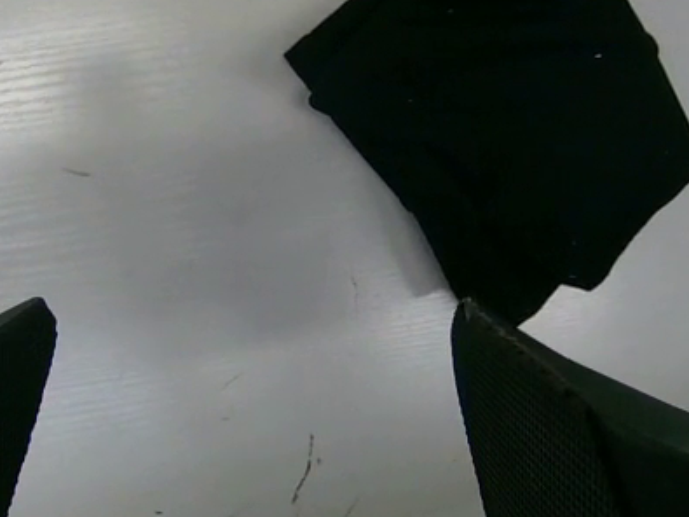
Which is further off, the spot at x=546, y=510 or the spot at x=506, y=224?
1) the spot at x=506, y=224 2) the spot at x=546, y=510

1) the spot at x=506, y=224

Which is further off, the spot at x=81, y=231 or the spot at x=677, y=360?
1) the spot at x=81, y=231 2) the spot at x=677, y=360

2) the spot at x=677, y=360

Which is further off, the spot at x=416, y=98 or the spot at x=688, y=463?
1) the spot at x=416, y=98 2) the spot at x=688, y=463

1) the spot at x=416, y=98

